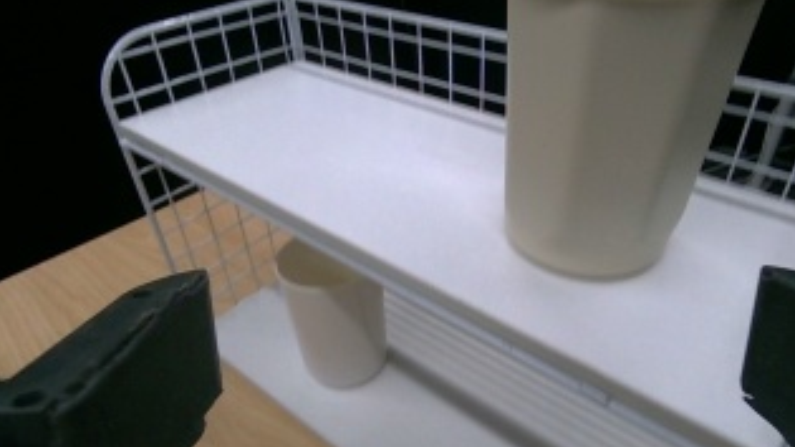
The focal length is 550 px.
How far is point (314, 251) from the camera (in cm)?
38.8
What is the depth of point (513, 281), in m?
0.232
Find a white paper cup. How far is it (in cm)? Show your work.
Position in the image: (331, 299)
Opposite edges: (291, 322), (383, 296)
Apparent size = √((383 − 291)² + (322 − 296)²) = 96 px
Physical size ≈ 6.5 cm
Depth = focal length × physical size / apparent size = 550 × 6.5 / 96 = 37.2 cm
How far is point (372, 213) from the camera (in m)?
0.275
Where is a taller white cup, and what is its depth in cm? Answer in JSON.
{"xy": [634, 11], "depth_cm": 16.6}
